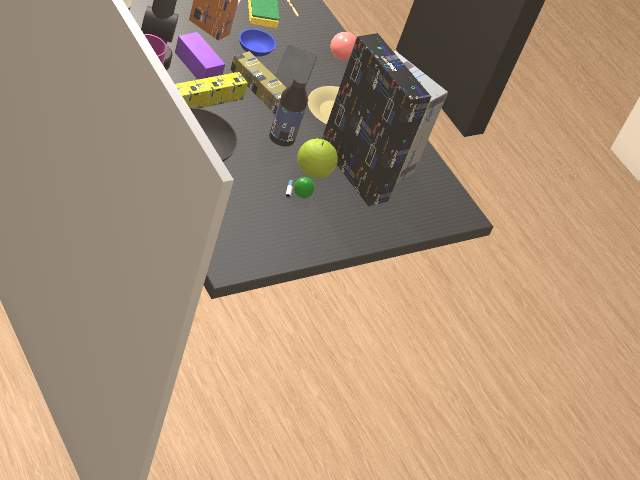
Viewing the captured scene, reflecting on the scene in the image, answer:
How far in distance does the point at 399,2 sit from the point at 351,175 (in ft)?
7.81

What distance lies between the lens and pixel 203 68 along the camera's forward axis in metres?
2.70

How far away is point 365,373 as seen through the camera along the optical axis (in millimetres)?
3536

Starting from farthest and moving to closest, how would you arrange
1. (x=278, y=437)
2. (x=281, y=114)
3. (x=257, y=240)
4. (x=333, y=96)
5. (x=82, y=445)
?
(x=278, y=437) → (x=82, y=445) → (x=333, y=96) → (x=281, y=114) → (x=257, y=240)

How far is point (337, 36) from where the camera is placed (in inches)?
113.57

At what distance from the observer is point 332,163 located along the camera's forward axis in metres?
2.58

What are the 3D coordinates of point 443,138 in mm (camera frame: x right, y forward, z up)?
(423, 4354, 348)

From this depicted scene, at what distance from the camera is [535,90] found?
4.69 metres

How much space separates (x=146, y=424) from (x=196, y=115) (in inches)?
25.33

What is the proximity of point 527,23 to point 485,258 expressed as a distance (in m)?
0.77

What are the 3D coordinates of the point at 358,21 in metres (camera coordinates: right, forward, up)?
(0.143, 4.705, 0.809)

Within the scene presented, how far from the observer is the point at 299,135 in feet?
8.85

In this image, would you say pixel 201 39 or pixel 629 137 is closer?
pixel 201 39

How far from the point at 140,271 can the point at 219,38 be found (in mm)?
641

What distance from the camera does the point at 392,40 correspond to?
15.345ft

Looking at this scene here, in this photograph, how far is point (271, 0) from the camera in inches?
116.60

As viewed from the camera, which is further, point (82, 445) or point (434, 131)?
point (434, 131)
